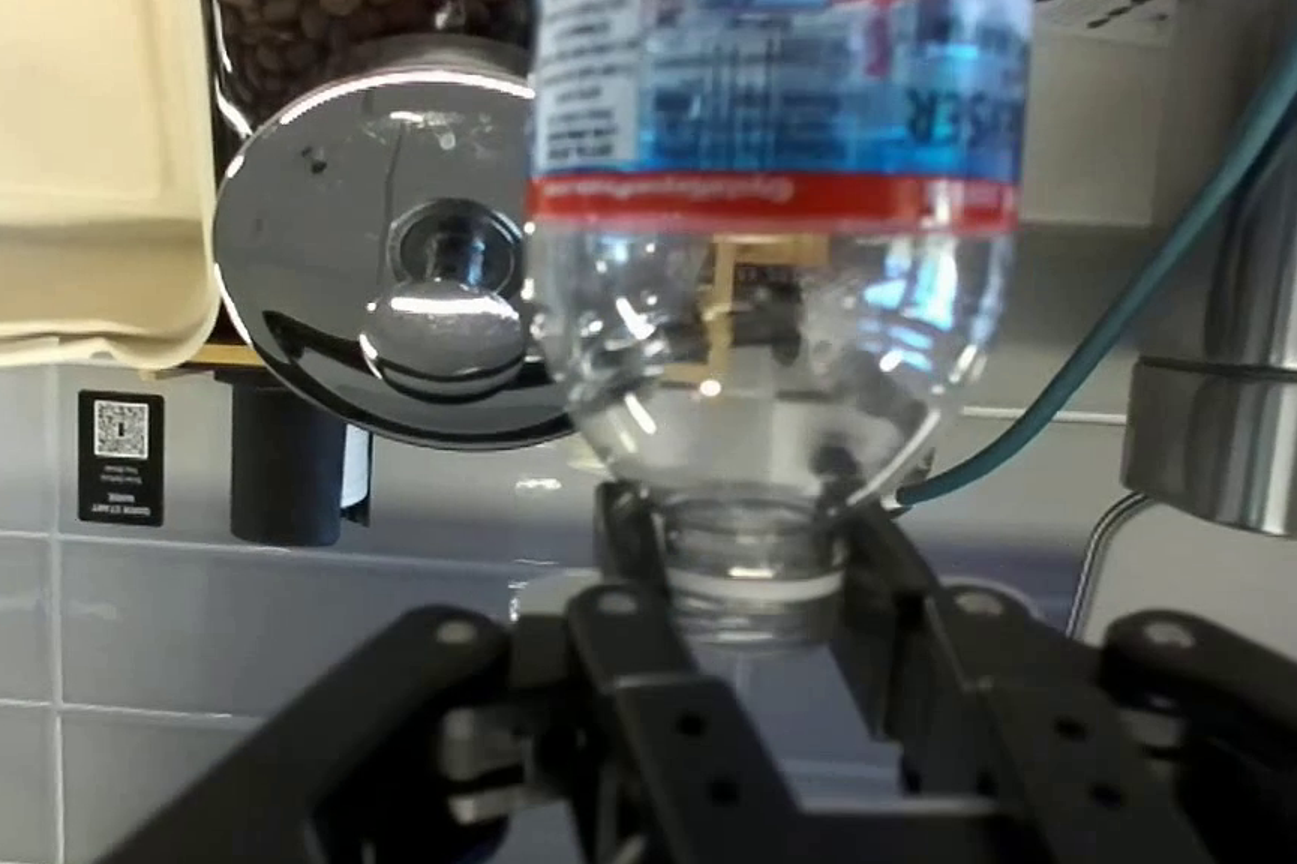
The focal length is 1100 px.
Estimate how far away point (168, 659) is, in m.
0.633
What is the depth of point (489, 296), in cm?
28.8
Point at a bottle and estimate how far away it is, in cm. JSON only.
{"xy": [790, 32], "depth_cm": 11.8}
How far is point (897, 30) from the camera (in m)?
0.117
